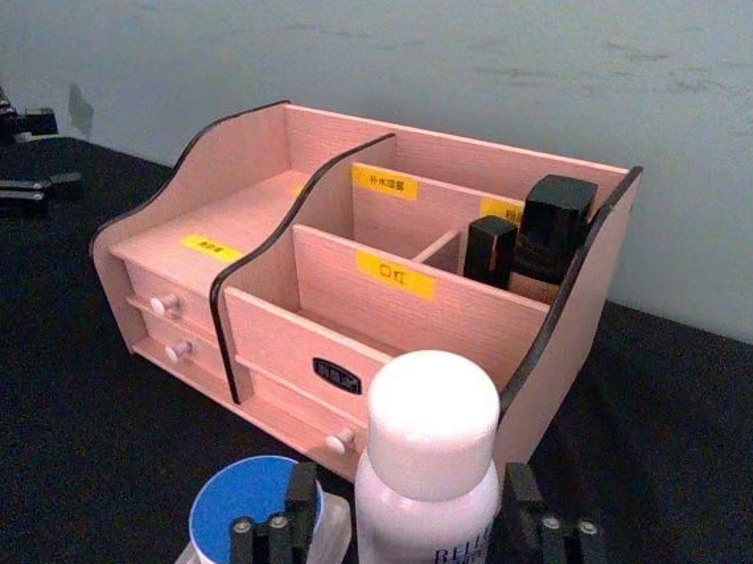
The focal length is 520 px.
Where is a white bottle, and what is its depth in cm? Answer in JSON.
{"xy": [426, 481], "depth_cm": 13.4}
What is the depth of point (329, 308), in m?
0.32
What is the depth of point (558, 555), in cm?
12.6
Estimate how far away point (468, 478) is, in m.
0.14
